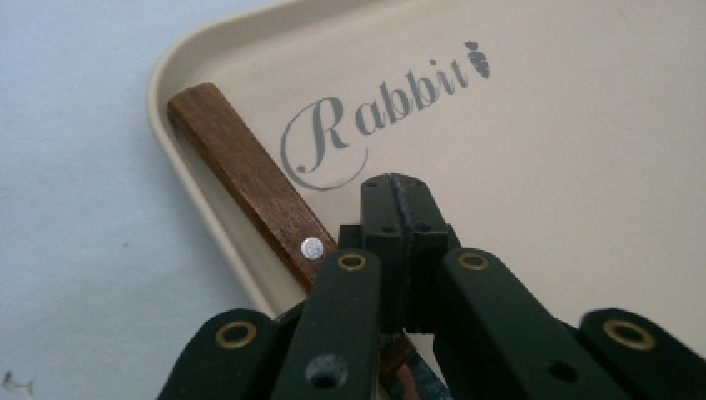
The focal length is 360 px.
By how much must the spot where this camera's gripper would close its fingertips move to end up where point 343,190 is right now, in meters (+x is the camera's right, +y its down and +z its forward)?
(-0.013, -0.005, 0.005)

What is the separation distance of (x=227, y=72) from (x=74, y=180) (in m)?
0.058

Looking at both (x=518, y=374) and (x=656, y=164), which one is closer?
(x=518, y=374)

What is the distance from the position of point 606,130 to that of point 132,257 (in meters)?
0.181

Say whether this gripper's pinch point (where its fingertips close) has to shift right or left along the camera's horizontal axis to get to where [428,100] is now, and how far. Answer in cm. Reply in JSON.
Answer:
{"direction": "right", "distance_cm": 1.9}

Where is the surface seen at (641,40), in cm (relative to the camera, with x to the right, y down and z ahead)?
(14.6, -8.0, 18.1)

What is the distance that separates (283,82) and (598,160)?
0.126m

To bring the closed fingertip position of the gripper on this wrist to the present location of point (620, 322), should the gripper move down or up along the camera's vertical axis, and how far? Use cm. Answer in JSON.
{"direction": "down", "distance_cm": 1.7}

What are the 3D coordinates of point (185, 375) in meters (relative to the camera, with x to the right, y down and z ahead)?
(-0.023, 0.024, 0.050)

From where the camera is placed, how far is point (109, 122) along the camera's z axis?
114 millimetres

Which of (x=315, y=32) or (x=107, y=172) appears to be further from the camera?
(x=315, y=32)

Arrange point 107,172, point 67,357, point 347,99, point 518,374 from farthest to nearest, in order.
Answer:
1. point 347,99
2. point 107,172
3. point 67,357
4. point 518,374

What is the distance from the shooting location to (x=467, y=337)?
62mm

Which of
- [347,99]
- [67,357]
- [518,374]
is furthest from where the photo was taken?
[347,99]

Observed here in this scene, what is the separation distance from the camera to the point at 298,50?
5.32 inches

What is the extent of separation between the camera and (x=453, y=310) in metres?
0.068

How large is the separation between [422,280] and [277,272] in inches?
1.70

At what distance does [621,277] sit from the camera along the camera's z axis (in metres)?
0.124

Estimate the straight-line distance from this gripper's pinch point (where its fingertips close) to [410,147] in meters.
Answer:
0.028

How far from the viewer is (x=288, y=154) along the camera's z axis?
0.386ft

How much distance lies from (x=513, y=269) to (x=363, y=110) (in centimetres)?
7.4

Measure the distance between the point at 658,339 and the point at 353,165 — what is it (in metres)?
0.087

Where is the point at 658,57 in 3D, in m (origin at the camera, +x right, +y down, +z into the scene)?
(0.152, -0.071, 0.178)

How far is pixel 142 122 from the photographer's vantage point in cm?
11.6

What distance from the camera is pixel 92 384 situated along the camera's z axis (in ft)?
0.283

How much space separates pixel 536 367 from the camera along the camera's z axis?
0.047 m

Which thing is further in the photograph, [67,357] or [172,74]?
[172,74]
